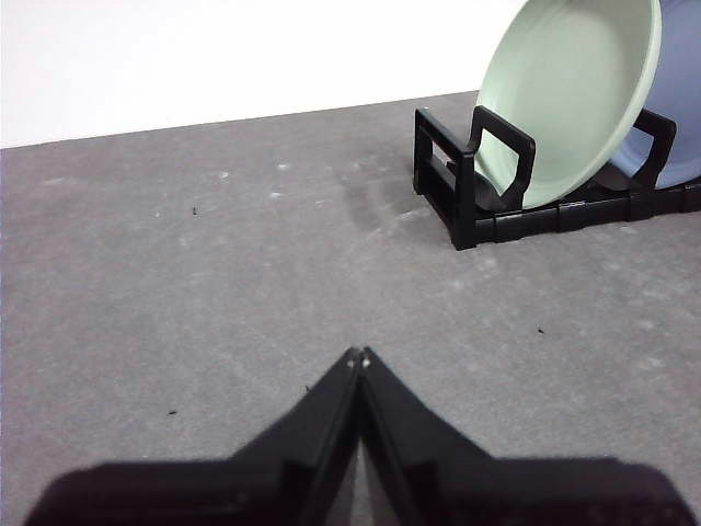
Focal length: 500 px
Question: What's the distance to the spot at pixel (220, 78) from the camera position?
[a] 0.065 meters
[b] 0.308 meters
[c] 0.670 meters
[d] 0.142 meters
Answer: [c] 0.670 meters

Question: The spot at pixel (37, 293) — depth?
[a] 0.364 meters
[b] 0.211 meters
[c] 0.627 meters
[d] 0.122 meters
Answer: [a] 0.364 meters

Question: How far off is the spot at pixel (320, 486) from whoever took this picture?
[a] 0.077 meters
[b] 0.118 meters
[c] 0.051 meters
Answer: [a] 0.077 meters

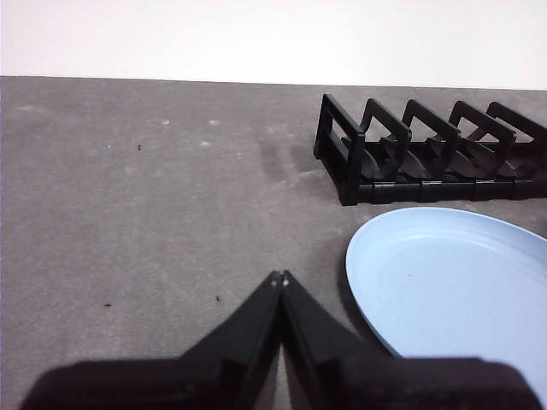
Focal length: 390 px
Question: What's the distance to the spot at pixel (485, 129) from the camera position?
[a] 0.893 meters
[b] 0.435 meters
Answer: [b] 0.435 meters

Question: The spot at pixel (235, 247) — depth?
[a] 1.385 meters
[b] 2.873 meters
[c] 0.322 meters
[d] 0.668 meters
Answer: [c] 0.322 meters

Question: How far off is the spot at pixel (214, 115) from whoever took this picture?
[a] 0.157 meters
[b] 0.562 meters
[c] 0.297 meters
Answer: [b] 0.562 meters

